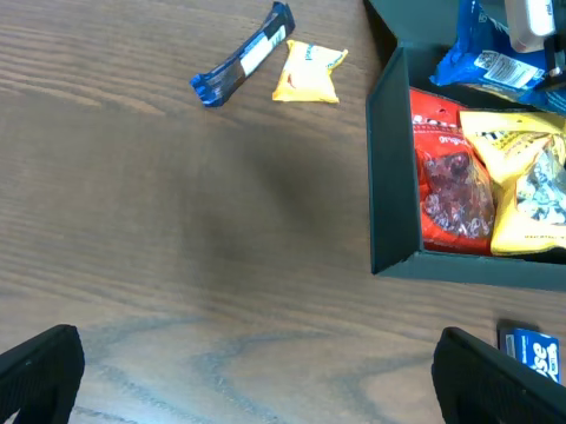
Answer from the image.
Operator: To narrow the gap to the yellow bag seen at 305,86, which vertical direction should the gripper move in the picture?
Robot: Up
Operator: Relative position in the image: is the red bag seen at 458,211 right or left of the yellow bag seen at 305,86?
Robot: Right
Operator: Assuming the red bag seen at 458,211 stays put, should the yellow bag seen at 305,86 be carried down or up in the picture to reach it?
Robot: Down
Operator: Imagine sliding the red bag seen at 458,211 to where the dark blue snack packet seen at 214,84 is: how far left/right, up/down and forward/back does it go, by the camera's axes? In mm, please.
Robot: Left: 204 millimeters, up: 117 millimeters, forward: 40 millimeters
